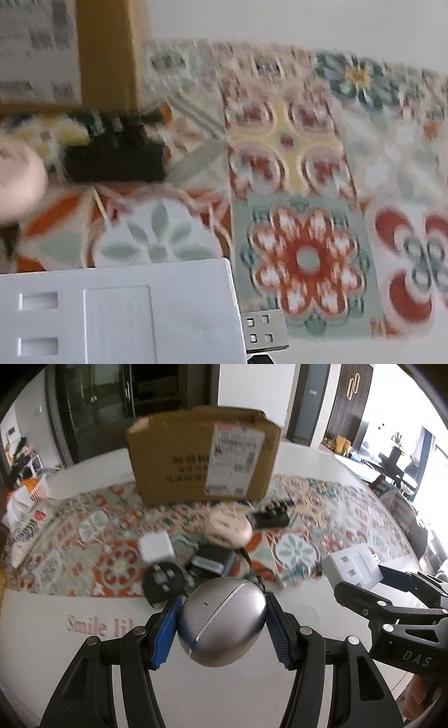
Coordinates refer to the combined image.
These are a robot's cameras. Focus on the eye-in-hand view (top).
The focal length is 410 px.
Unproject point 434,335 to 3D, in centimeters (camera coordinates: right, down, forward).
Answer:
(13.9, 8.6, 22.5)

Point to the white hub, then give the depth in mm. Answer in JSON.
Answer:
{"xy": [116, 345], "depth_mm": 103}

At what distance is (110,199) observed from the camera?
0.262 meters

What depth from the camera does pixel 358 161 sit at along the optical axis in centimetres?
31.1

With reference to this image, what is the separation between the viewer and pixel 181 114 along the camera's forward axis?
32.2cm

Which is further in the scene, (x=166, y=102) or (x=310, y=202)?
(x=166, y=102)

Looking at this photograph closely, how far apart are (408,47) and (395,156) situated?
21.9 cm

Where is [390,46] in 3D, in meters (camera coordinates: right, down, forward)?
(0.207, -0.165, 0.450)

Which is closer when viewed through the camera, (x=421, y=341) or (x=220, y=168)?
(x=421, y=341)

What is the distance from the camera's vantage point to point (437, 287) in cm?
24.7

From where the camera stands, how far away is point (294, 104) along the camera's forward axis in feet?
1.138

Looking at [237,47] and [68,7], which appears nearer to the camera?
[68,7]

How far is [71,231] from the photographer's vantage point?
243 millimetres

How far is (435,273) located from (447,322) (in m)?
0.035

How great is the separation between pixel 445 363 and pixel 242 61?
0.981 ft

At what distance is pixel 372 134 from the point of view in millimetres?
334

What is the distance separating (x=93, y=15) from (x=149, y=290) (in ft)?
0.659

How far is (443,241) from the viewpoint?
0.273 m
